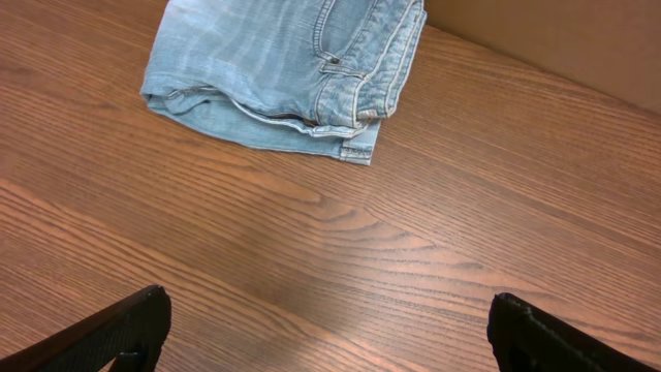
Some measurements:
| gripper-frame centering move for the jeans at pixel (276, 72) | left 0.057 meters, then up 0.027 meters |
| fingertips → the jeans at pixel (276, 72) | 0.292 meters |
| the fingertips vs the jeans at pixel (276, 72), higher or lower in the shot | lower |
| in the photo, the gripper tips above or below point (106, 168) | below |
